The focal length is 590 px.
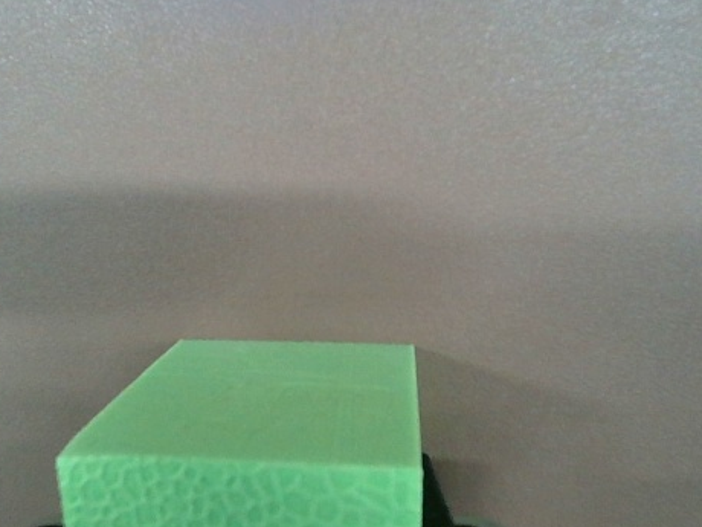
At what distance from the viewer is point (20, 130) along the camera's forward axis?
140 mm

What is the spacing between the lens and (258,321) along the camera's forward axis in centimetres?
14.7

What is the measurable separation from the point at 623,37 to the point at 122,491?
0.431 feet

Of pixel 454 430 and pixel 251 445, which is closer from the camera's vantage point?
pixel 251 445

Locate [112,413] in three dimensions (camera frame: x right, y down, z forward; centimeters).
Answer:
(-4.5, 2.8, 11.0)

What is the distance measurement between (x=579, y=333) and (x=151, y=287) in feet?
0.344

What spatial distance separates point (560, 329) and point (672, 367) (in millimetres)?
28

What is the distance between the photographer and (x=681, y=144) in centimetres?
13.1

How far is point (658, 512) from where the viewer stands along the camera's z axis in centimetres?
15.1

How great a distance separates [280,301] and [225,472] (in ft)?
0.187

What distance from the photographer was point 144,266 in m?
0.146

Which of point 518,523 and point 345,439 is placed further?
point 518,523

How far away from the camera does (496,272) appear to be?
14.0 cm

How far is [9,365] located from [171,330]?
0.048 meters

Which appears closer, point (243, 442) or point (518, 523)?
point (243, 442)

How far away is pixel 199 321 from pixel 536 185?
0.087 m

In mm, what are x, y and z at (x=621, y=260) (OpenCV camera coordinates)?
(62, -1, 138)

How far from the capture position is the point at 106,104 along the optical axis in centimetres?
13.7

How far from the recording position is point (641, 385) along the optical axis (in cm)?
14.4

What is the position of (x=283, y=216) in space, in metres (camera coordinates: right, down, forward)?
(-0.016, -0.011, 0.140)

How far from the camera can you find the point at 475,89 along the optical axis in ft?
0.431
